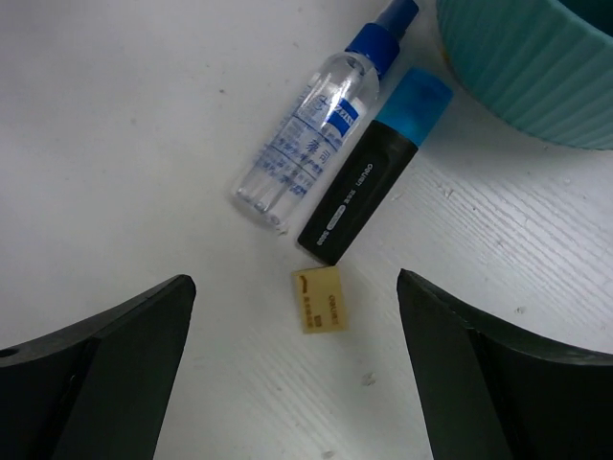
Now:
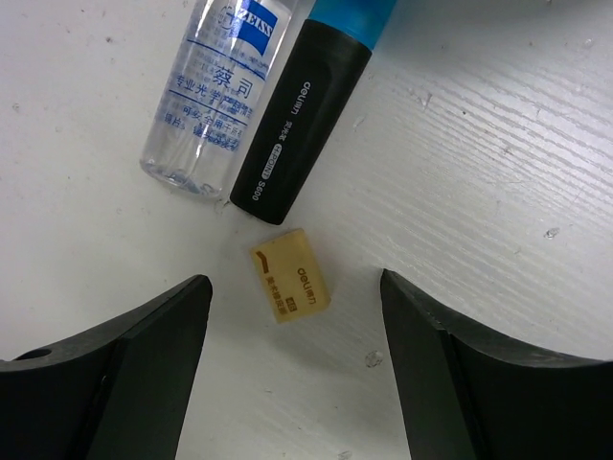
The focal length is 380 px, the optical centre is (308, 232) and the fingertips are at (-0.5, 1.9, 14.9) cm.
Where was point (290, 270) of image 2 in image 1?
[323, 295]
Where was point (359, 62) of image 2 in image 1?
[408, 156]
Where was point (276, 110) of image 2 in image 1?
[344, 179]
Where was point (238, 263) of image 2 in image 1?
[283, 280]
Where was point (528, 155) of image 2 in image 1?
[513, 250]
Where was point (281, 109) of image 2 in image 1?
[348, 179]
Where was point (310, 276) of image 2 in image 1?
[337, 303]
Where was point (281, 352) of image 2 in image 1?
[298, 358]
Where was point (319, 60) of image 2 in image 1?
[381, 150]
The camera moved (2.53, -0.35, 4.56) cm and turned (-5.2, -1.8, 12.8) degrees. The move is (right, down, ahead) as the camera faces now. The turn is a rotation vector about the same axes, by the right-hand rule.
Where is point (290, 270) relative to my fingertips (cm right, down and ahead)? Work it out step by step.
In image 1: (323, 295)
Lens distortion: small
Corrected for the turn = (323, 295) rotated by (5.2, 1.8, -12.8) degrees = (344, 254)
Shift in x = 344 - 290 = 54 px
Pixels from centre = 344 - 308 = 36 px
Depth = (focal length * move right - pixels from centre * move ahead) / shift = (380 * 2.53 - 36 * 4.56) / 54 = (961.4 - 164.16) / 54 = 797.24 / 54 = 14.8 cm
Right of the camera = (x - centre x) * depth / focal length = (290 - 308) * 14.8 / 380 = -0.7 cm
Down from the camera = (y - centre y) * depth / focal length = (270 - 232) * 14.8 / 380 = 1.5 cm
From the fingertips = (right, down, depth) - fingertips = (-0.7, 1.5, 14.8) - (-0.5, 1.9, 14.9) = (-0.2, -0.4, -0.1) cm
Between the fingers? yes
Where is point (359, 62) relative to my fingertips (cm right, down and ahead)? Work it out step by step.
In image 1: (408, 156)
Lens distortion: small
Corrected for the turn = (408, 156) rotated by (5.2, 1.8, -12.8) degrees = (400, 96)
Shift in x = 400 - 359 = 41 px
Pixels from centre = 400 - 308 = 92 px
Depth = (focal length * move right - pixels from centre * move ahead) / shift = (380 * 2.53 - 92 * 4.56) / 41 = (961.4 - 419.52) / 41 = 541.88 / 41 = 13.2 cm
Right of the camera = (x - centre x) * depth / focal length = (359 - 308) * 13.2 / 380 = 1.8 cm
Down from the camera = (y - centre y) * depth / focal length = (62 - 232) * 13.2 / 380 = -5.9 cm
From the fingertips = (right, down, depth) - fingertips = (1.8, -5.9, 13.2) - (-0.5, 1.9, 14.9) = (2.3, -7.8, -1.7) cm
Between the fingers? no
